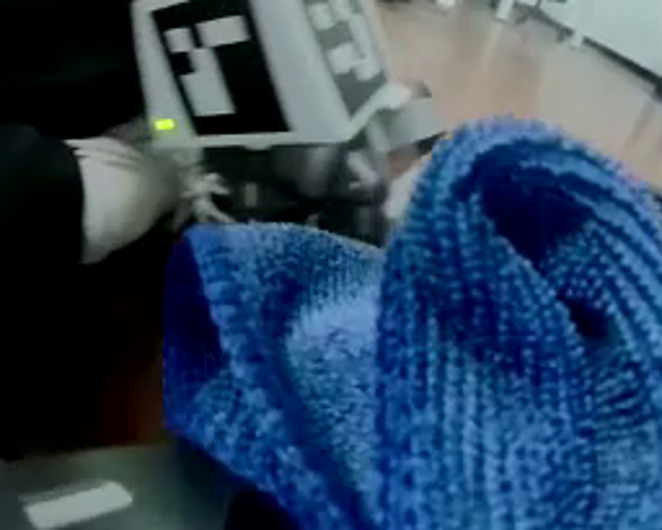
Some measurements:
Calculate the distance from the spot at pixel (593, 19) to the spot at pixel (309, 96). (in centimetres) 324.8 centimeters.
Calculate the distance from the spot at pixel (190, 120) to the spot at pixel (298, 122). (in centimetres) 6.1 centimeters.
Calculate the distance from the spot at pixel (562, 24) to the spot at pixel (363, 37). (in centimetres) 330.8 centimeters.
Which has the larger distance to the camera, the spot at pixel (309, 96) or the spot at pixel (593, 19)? The spot at pixel (593, 19).
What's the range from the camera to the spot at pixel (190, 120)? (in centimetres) 18.6 centimeters.
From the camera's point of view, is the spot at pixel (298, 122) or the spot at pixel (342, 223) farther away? The spot at pixel (342, 223).
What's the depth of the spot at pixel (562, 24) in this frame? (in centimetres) 233.5 centimeters.
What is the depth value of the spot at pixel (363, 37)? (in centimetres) 16.2 centimeters.
